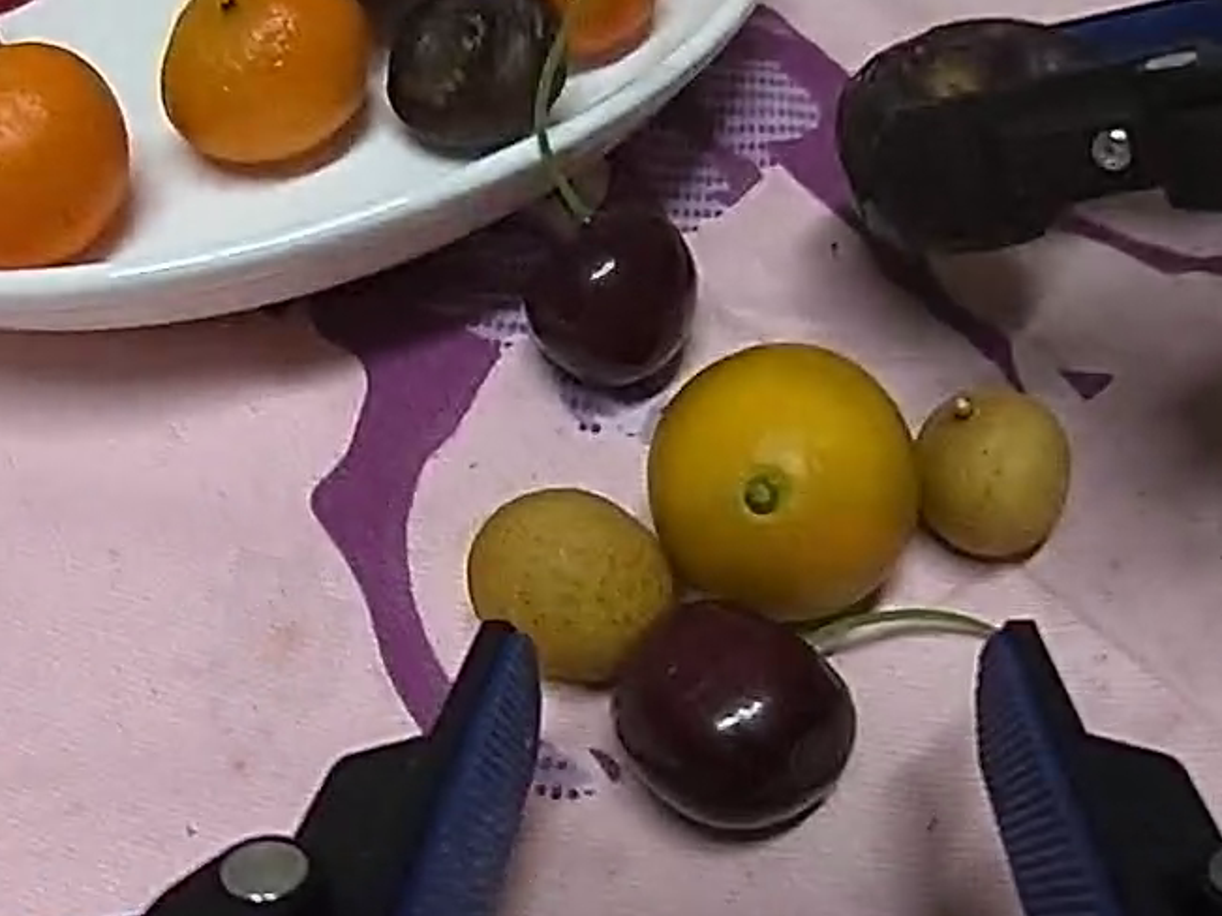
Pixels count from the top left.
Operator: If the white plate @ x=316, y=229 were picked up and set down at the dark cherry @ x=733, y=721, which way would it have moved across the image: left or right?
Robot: right
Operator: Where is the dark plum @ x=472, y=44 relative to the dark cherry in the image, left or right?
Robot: left
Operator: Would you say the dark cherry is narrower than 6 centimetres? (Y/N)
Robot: Y
